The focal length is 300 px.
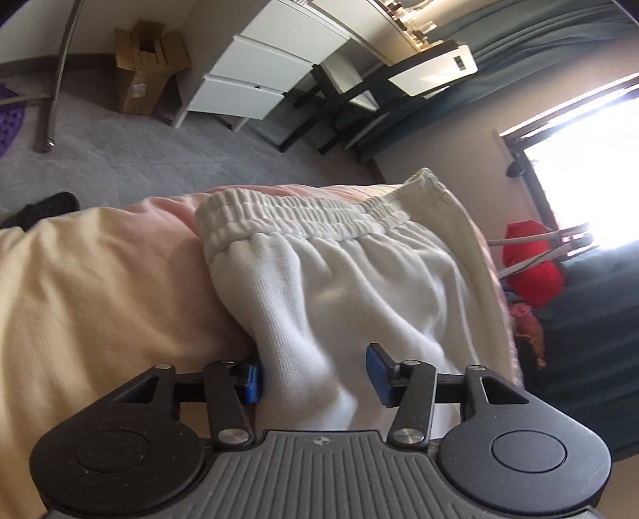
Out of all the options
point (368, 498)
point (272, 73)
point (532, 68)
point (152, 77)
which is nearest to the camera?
point (368, 498)

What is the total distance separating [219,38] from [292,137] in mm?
625

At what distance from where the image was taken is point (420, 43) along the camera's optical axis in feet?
3.311

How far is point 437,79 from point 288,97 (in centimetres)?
85.6

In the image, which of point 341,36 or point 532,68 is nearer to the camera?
point 341,36

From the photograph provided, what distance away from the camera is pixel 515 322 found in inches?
48.38

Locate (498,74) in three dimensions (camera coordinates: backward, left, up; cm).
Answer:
(-114.1, -97.7, 111.9)

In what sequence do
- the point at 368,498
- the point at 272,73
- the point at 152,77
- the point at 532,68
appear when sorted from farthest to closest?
the point at 532,68 > the point at 272,73 > the point at 152,77 > the point at 368,498

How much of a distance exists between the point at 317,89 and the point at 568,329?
6.428 ft

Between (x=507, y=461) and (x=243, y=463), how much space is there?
0.184 ft

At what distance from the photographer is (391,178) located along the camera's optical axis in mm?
1760

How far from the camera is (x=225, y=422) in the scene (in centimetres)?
6.6

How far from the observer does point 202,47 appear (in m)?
0.697

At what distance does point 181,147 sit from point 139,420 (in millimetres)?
1099

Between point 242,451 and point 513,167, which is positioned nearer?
point 242,451

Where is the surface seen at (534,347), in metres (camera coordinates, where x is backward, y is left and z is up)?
(-1.206, -1.089, -0.364)

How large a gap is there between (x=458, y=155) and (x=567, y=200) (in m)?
0.729

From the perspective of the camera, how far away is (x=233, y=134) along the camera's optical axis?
3.657ft

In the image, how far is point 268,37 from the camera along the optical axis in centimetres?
65.5

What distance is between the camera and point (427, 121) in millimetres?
1500

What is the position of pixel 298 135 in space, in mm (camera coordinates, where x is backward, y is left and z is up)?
(-1224, 104, 630)

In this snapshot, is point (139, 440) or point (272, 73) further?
point (272, 73)

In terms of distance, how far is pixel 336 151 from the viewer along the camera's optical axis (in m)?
1.635
